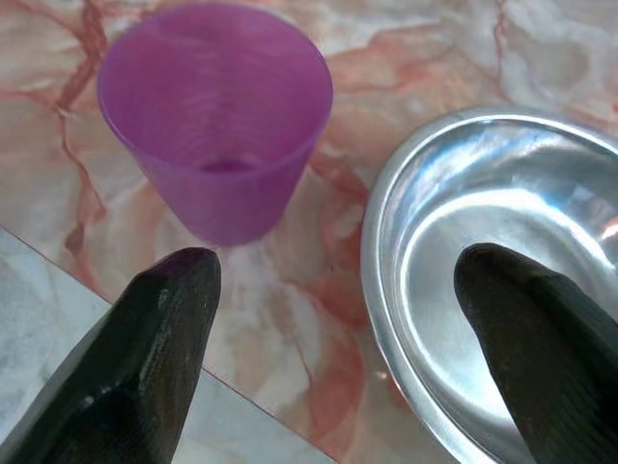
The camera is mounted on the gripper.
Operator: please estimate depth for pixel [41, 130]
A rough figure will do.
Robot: 0.20 meters.
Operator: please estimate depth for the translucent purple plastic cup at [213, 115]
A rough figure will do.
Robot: 0.18 meters.
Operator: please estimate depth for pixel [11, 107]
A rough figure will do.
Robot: 0.20 meters.
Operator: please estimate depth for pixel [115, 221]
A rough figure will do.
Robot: 0.18 meters.
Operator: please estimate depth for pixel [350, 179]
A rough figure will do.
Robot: 0.21 meters.
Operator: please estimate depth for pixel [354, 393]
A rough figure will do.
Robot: 0.17 meters.
